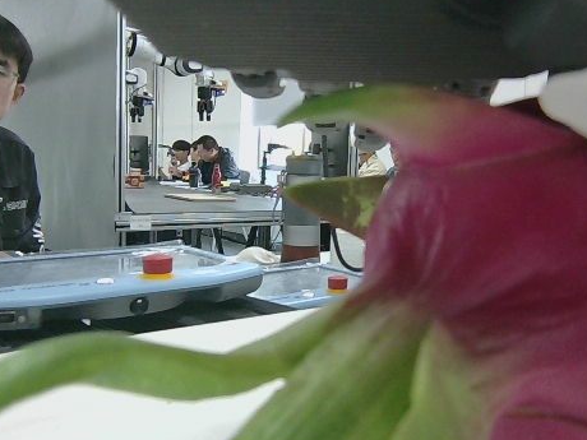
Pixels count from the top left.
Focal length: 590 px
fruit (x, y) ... x=573, y=344
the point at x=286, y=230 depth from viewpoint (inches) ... 45
